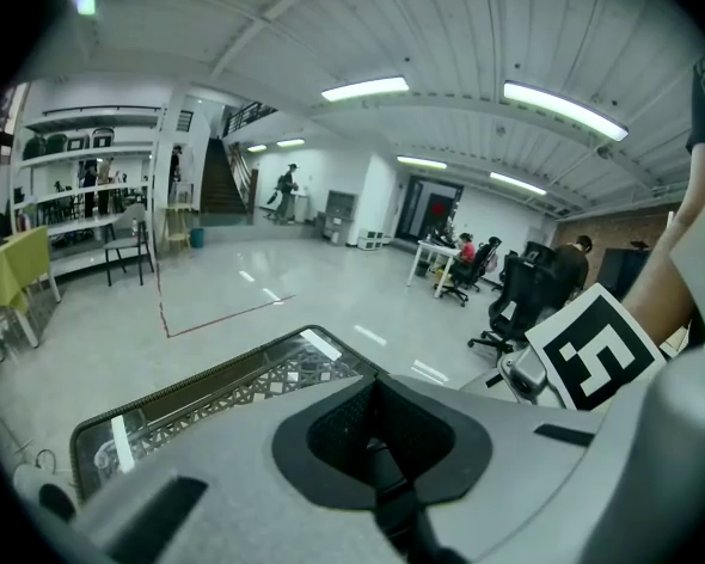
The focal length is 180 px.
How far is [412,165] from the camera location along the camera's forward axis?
4.581m

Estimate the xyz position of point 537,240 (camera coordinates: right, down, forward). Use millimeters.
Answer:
(5220, -1236, 3591)

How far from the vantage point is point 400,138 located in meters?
3.407

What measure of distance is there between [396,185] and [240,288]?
4.984m

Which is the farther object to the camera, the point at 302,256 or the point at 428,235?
the point at 302,256

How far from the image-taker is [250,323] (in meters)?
1.356

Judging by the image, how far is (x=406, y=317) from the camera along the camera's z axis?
6.415 feet

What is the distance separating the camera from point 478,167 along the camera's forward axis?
3037 mm

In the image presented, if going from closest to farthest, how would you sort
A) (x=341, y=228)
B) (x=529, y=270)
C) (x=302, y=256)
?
(x=529, y=270) → (x=302, y=256) → (x=341, y=228)

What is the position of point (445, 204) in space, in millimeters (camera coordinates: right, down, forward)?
(2980, -2560, 5202)

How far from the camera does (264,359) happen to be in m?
0.373

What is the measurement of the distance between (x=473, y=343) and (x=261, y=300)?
2.216m

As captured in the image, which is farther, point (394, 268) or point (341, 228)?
point (341, 228)

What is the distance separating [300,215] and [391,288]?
340.9cm

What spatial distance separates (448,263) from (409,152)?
3.306 metres

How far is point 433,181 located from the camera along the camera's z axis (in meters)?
5.065

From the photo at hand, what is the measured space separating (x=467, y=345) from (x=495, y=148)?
3569 mm

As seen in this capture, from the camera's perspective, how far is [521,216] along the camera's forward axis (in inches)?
148.15

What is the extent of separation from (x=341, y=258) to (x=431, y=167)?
3809mm

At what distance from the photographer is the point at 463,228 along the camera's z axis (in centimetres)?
489.6

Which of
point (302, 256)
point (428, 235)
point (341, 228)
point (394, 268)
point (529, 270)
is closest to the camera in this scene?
point (529, 270)

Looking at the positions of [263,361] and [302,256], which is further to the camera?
[302,256]

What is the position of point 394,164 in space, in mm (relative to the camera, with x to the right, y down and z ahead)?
(1113, -3283, 4420)
